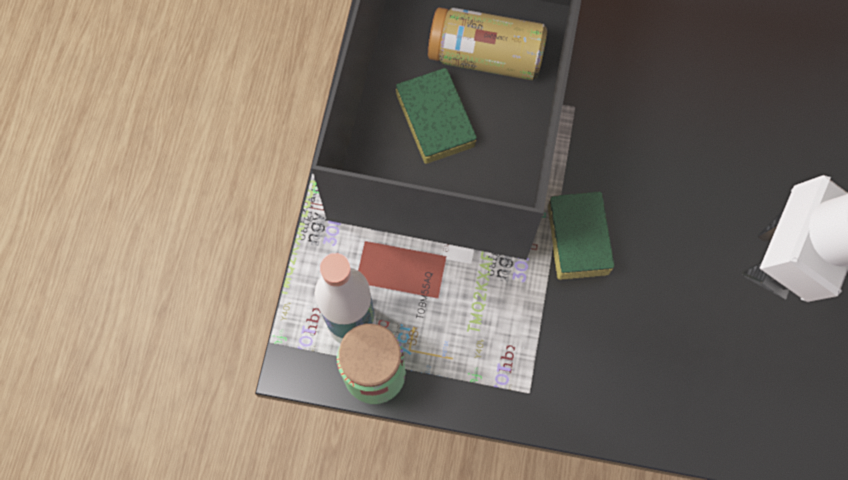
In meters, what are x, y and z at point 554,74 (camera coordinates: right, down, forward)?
(0.176, -0.224, 1.252)

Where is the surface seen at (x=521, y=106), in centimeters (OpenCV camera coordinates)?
(13.0, -17.8, 123.7)

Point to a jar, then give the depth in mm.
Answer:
(371, 363), 1008 mm

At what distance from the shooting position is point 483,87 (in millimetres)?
1246

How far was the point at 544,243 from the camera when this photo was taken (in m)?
1.178

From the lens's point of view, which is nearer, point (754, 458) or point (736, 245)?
point (754, 458)

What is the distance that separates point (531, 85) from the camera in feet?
4.090

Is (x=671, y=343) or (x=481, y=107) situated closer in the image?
(x=671, y=343)

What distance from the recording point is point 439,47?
3.953ft

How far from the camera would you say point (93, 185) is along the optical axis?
2135 millimetres

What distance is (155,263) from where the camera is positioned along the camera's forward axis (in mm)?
2075

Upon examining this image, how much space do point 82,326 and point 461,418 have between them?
3.984 ft

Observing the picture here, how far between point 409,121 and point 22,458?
4.119ft

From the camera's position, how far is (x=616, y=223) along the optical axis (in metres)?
1.188

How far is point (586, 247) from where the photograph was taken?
1.141 m

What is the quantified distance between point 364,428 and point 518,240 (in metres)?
0.969

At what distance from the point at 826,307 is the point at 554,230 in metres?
0.351

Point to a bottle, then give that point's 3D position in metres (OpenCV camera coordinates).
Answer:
[343,297], at (-0.084, 0.060, 0.973)

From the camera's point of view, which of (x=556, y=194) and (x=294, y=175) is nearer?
(x=556, y=194)
